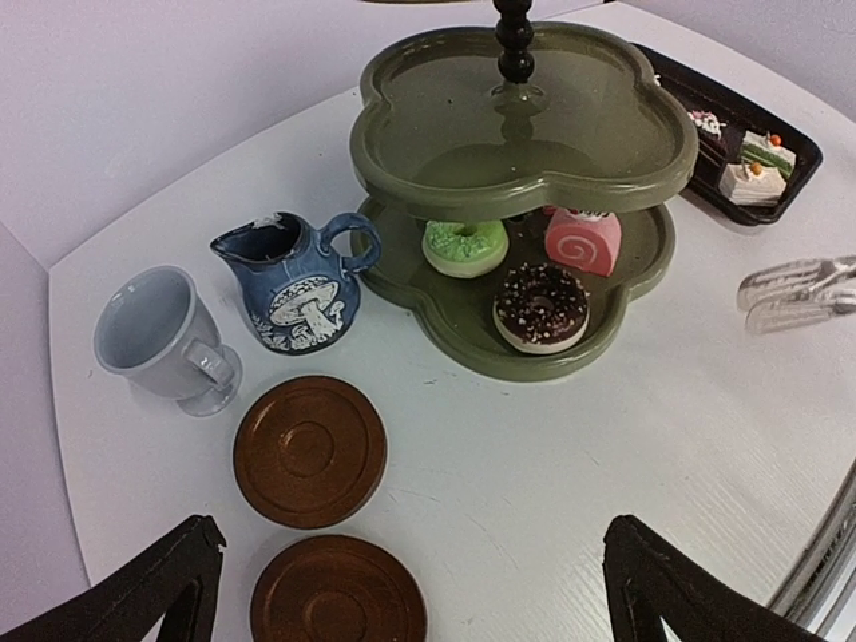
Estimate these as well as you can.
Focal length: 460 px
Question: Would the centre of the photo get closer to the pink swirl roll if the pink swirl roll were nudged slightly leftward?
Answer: yes

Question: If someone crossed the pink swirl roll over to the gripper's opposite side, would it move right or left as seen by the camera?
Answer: left

